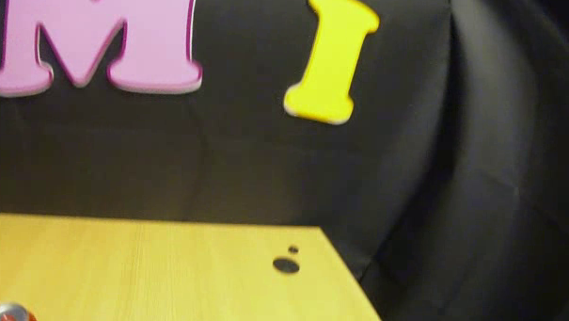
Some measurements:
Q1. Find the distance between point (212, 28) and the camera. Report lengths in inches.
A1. About 16.4 in from the camera.

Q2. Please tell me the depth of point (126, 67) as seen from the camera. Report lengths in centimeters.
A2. 39.6 cm, roughly.

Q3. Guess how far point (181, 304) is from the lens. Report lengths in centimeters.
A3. The depth is 36.3 cm.

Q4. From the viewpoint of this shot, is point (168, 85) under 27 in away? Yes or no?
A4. Yes.

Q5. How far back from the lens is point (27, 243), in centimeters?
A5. Its depth is about 36.4 cm.

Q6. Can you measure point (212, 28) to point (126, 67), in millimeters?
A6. Looks like 148 mm.

